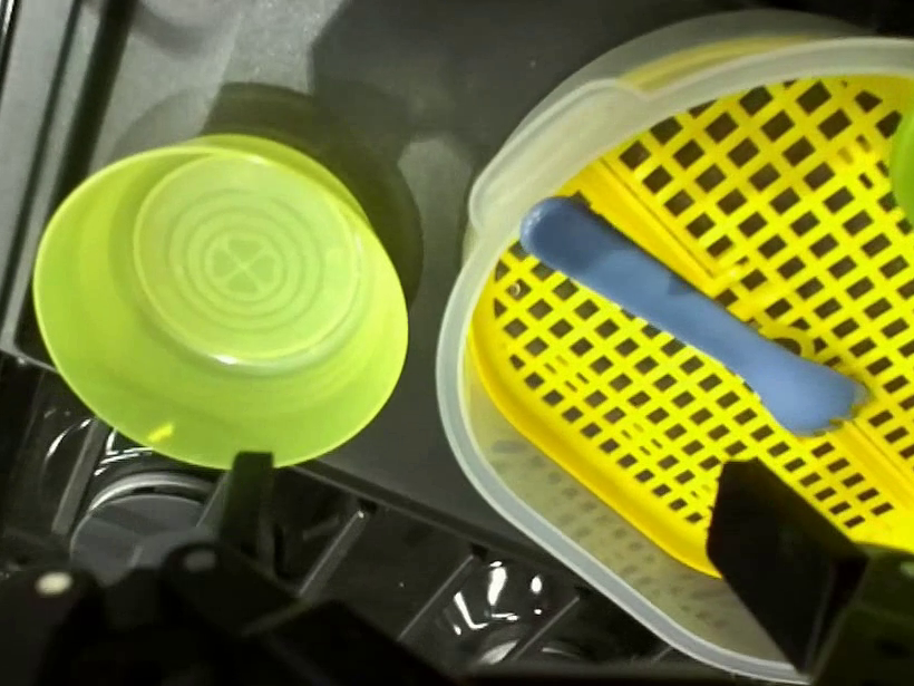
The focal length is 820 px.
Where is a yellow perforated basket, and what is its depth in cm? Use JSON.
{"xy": [794, 146], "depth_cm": 24.0}
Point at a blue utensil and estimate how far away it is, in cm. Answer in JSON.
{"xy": [688, 318], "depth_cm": 23.7}
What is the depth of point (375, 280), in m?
0.28
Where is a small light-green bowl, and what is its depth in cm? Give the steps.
Pixel: (236, 291)
Edges: (161, 147), (277, 464)
Apparent size = sqrt((277 - 161)^2 + (464 - 147)^2) = 338 px
Actual size ≈ 11.5 cm
Distance from the camera = focal length * actual size / apparent size = 820 * 11.5 / 338 = 27.9 cm
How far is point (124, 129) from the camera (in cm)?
27.8
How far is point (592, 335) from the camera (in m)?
0.28
